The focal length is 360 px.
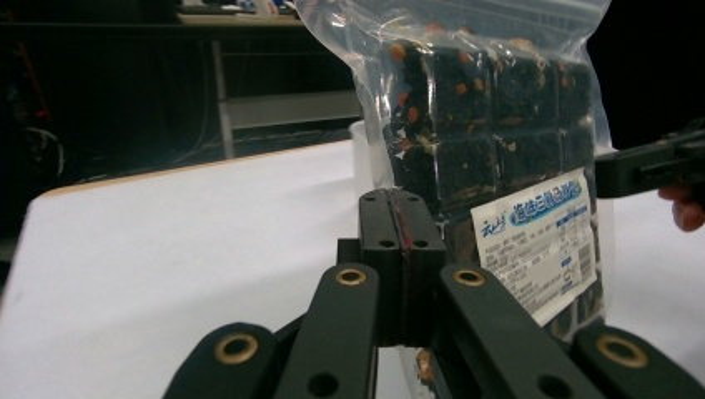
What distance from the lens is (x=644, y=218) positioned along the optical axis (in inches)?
16.68

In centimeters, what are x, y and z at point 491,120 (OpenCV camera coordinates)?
(5.9, -3.3, 15.1)

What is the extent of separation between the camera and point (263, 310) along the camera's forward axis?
10.75 inches

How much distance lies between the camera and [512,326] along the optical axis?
0.186ft

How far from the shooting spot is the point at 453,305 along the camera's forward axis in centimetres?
6.5

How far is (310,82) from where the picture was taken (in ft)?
5.98

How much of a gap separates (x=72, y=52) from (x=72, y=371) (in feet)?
5.71

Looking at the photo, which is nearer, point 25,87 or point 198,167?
point 198,167

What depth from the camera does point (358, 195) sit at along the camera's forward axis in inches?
16.70

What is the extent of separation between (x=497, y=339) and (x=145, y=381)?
0.24 meters

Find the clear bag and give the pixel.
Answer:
(491,150)

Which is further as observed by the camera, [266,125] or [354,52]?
[266,125]

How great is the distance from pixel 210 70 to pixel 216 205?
140.1cm

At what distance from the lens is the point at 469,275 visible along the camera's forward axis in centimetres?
7.4

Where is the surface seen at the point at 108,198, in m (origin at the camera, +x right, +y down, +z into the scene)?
(-0.266, 0.000, 0.392)

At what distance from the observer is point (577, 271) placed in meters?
0.19

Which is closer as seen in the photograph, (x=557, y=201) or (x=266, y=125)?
(x=557, y=201)

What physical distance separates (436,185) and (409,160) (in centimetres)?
1.3
